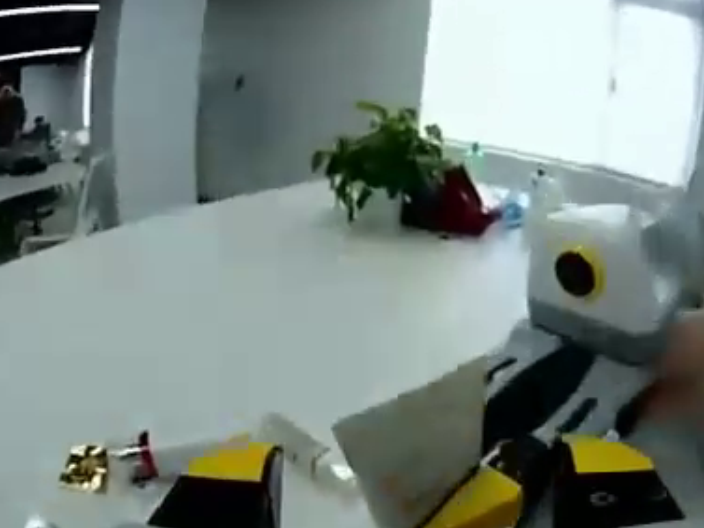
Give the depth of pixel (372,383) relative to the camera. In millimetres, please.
approx. 504 mm

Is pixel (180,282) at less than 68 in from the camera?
yes

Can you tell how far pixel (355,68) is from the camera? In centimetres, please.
approx. 263.2 cm

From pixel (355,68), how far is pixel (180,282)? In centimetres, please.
approx. 240.7 cm

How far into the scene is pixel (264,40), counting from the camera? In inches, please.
approx. 117.2 in

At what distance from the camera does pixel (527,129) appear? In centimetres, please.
approx. 213.8 cm

